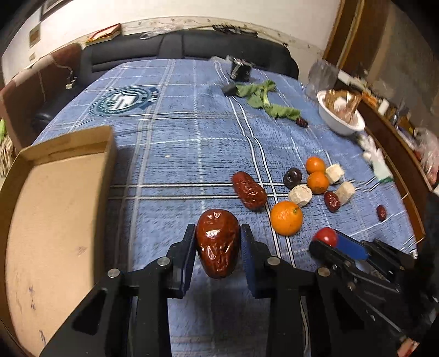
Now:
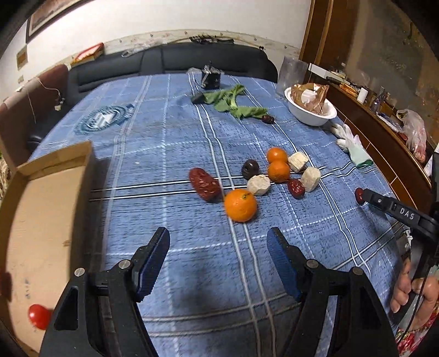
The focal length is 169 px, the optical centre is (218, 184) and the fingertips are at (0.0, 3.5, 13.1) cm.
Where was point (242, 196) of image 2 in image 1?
[293, 210]
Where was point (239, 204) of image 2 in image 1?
[290, 219]
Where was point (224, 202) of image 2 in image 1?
[270, 213]
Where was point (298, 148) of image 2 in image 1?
[331, 158]
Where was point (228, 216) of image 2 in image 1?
[272, 228]
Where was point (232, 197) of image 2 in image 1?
[280, 210]
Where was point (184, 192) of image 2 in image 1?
[225, 197]
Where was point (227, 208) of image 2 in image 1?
[274, 220]
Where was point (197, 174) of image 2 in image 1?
[245, 180]
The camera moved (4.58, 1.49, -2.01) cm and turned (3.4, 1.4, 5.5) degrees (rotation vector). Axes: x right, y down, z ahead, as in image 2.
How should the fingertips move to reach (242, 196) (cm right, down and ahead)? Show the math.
Same point in image 1: (293, 210)
Lens distortion: too large to triangulate
Depth by eye: about 17.0 cm
Right of the camera = (x - centre x) * depth / focal length = (242 - 218) * 17.0 / 169 = 2.4 cm
Down from the camera = (y - centre y) * depth / focal length = (196 - 184) * 17.0 / 169 = 1.2 cm
From the fingertips = (right, down, depth) - fingertips = (2.4, 1.2, 17.0) - (0.0, 3.5, 13.1) = (2.4, -2.3, 3.9) cm
If I closed now, would that point be between the fingertips? no
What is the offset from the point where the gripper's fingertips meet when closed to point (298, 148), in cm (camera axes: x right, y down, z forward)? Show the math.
Same point in image 1: (331, 158)
Lens distortion: too large to triangulate
Depth by eye: about 27.8 cm
Right of the camera: about 14.4 cm
Down from the camera: about -6.6 cm
From the fingertips = (right, down, depth) - fingertips = (14.4, -6.6, 27.8) - (0.0, 3.5, 13.1) = (14.4, -10.1, 14.7) cm
If I closed now, would that point be between the fingertips? no
